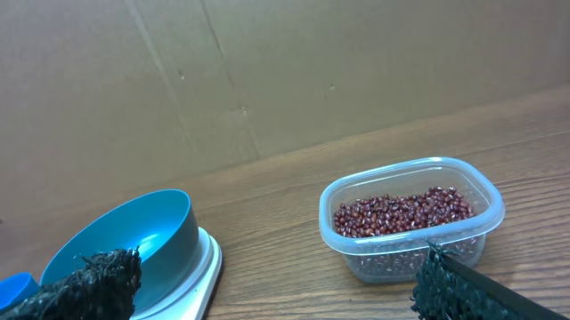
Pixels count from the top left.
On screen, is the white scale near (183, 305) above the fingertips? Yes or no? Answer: no
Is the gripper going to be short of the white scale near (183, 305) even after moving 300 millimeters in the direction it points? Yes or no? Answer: no
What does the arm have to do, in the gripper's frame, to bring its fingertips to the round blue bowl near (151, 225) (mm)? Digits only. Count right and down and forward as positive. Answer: -186, +183, +257
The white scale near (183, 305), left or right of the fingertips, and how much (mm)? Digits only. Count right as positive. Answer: -109
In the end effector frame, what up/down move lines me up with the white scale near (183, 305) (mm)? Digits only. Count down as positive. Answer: +204
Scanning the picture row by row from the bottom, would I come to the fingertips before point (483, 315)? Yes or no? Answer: no
